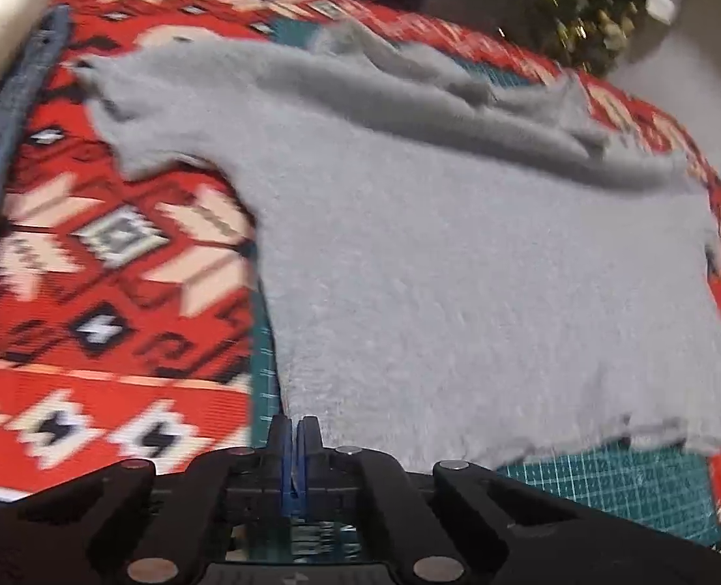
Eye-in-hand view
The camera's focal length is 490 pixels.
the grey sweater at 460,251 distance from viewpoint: 26.7 cm
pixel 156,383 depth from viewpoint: 18.1 cm
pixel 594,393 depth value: 24.4 cm
